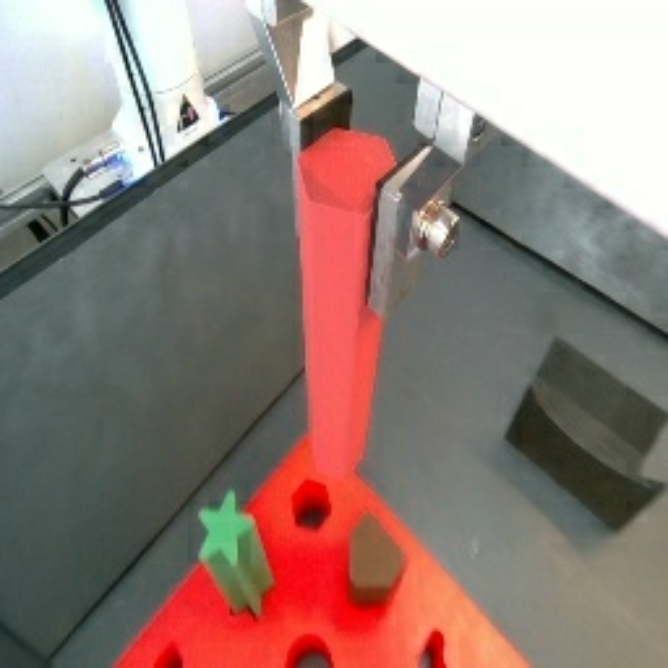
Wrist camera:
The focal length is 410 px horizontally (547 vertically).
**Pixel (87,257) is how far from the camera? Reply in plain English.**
The distance from the camera to pixel (87,257) is 0.366 m.

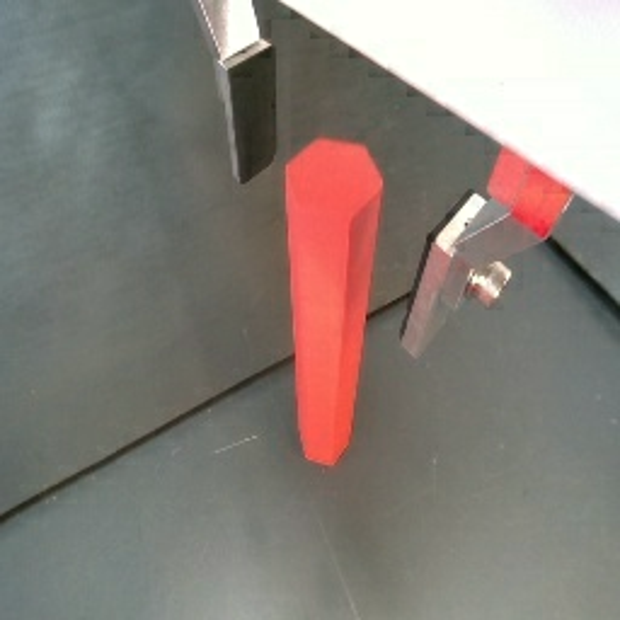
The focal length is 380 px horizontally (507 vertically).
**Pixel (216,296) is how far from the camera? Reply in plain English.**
The distance from the camera to pixel (216,296) is 0.244 m.

